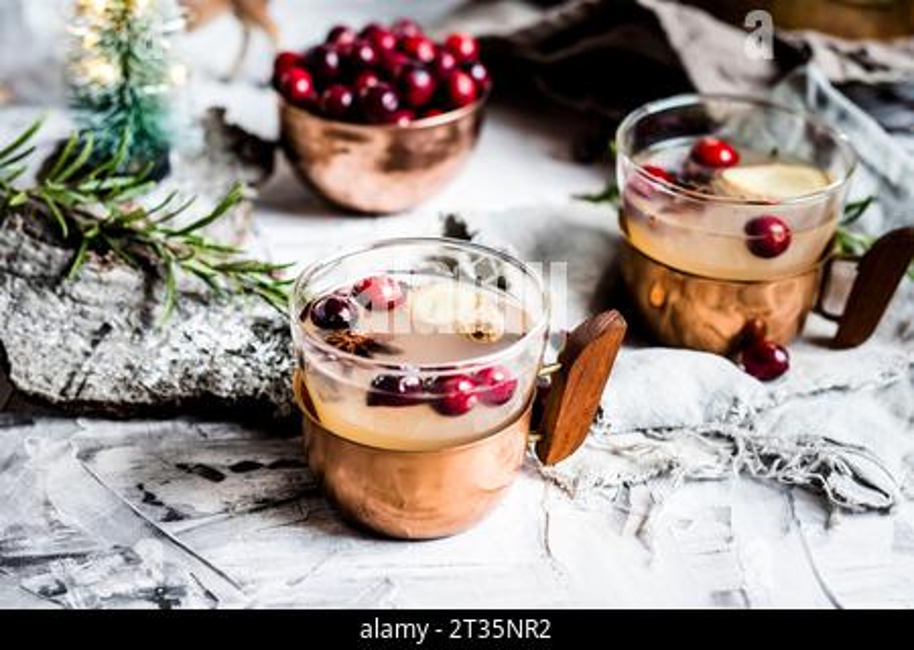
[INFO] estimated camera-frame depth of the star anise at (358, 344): 704 mm
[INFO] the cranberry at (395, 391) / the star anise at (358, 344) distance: 31 mm
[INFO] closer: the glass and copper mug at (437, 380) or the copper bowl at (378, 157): the glass and copper mug
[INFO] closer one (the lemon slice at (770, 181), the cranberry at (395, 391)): the cranberry
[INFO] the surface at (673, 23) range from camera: 947 mm
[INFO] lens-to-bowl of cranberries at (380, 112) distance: 872 mm
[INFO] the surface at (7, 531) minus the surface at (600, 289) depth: -138 mm
